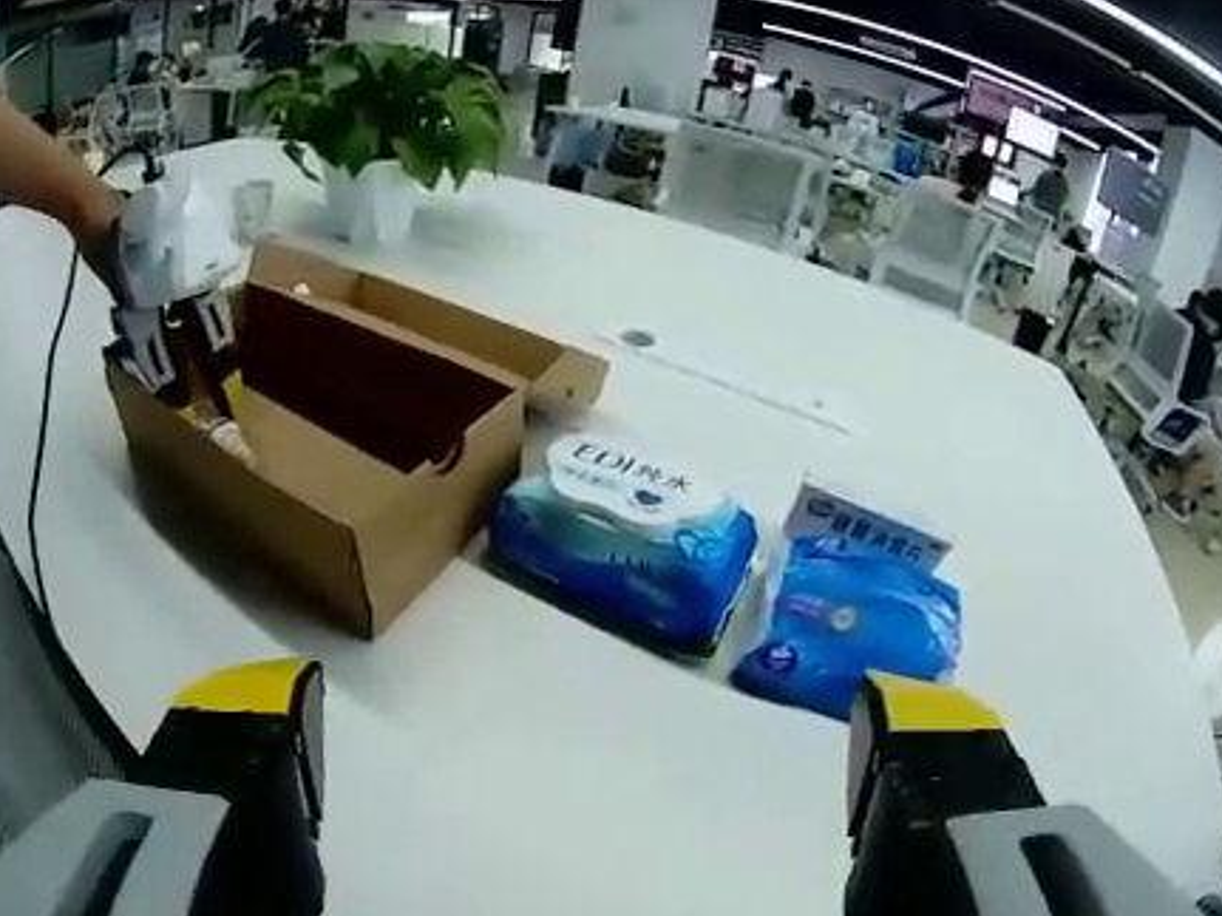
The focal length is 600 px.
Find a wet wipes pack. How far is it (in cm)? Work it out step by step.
Pixel: (636, 540)
Edge pixels: (514, 485), (741, 588)
Size in the image = sqrt((741 - 514)^2 + (588 - 485)^2) = 249 px
Real size ≈ 14.1 cm
Depth = focal length * real size / size in the image = 600 * 14.1 / 249 = 34.0 cm
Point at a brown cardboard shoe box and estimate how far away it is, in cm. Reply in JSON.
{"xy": [378, 398], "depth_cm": 42.7}
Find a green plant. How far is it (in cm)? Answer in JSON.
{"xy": [367, 106], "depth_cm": 67.8}
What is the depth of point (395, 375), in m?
0.412
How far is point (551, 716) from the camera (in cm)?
27.6
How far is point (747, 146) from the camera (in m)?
1.841
